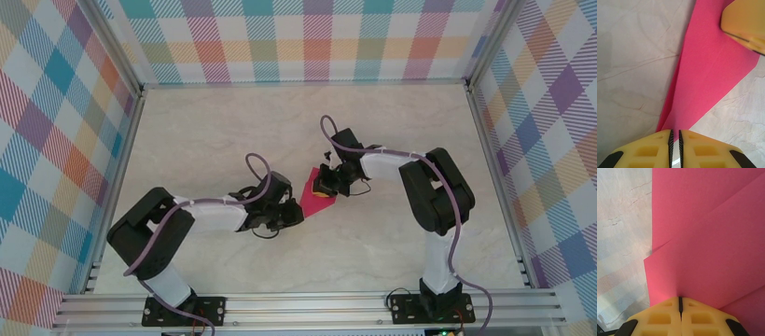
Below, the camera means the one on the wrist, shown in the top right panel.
### Relative to the gripper, how far over to the left or right is the paper at (x=711, y=69) (inches)? Answer in JSON. Positive means right.
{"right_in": 1.1}

### Approach-axis distance from fingertips to the paper at (x=711, y=69), please. Measure in inches. Answer in JSON.
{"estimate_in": 1.2}

### Teleop question: on the wrist feed, do I drive up or down to aim at the paper at (x=711, y=69)? Answer in JSON.
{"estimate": "up"}

